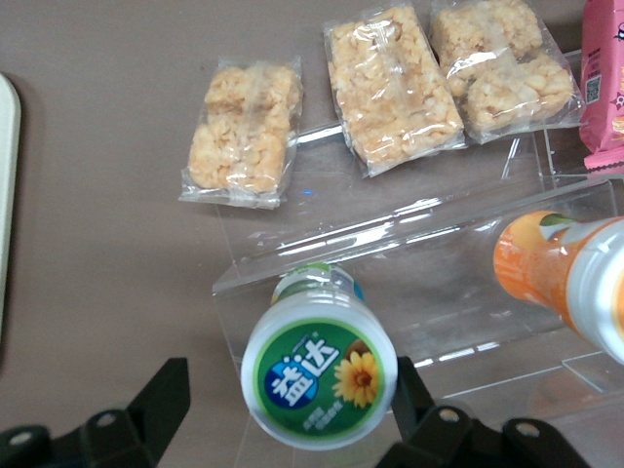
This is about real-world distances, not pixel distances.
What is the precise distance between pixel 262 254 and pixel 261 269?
15 mm

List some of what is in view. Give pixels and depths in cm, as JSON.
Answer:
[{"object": "green gum", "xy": [319, 370], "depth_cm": 13.0}]

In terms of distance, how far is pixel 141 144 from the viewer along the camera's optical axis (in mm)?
292

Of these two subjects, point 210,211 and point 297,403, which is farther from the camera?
point 210,211

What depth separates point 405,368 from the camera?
0.420ft

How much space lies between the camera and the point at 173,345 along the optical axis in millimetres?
304

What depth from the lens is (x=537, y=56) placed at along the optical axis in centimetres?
23.9

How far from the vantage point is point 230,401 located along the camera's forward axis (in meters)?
0.31

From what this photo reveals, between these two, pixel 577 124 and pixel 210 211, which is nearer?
pixel 577 124

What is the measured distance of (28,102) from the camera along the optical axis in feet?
0.95

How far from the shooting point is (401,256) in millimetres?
295

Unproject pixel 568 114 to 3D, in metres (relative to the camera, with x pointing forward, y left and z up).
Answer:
(0.232, -0.158, 0.075)

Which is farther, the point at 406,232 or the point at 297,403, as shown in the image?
the point at 406,232

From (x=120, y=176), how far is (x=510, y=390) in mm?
357

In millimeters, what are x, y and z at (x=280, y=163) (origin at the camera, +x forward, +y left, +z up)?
(242, 23, 46)

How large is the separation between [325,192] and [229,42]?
0.14 metres

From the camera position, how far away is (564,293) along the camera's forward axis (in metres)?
0.14

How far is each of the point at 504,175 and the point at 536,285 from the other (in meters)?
0.14
